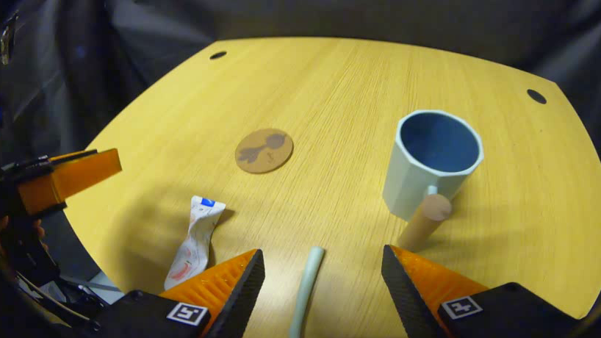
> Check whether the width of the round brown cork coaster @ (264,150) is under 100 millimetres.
yes
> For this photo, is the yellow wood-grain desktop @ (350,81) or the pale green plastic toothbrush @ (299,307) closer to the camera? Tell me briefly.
The closer one is the pale green plastic toothbrush.
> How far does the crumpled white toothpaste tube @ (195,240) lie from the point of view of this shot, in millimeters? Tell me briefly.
Looks like 198 millimetres.
